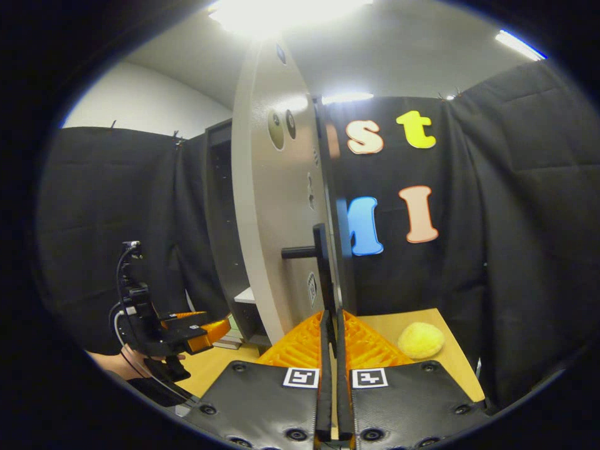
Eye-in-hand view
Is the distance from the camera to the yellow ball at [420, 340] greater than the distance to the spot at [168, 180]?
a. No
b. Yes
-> a. No
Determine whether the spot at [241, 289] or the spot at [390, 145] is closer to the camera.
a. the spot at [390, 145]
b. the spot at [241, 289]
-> b. the spot at [241, 289]
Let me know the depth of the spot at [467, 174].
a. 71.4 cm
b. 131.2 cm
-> a. 71.4 cm
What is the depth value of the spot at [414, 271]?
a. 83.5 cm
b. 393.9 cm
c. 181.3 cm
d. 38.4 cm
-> a. 83.5 cm
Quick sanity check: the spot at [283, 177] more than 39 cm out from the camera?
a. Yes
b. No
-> b. No
